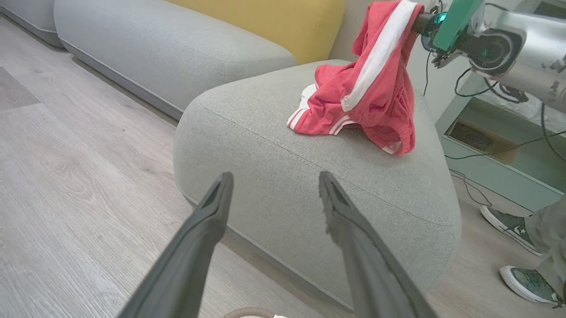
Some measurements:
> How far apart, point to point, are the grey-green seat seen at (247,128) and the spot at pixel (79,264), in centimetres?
45cm
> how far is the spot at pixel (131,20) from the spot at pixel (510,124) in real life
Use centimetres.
185cm
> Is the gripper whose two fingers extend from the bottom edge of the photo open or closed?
The gripper is open.
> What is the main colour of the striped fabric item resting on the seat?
Red
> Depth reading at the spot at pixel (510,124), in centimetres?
109cm
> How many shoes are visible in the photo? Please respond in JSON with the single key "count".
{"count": 2}
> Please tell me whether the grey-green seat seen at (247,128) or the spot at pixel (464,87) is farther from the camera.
The spot at pixel (464,87)
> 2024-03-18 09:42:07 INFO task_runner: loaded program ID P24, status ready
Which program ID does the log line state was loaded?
The log line states that program ID P24 was loaded.
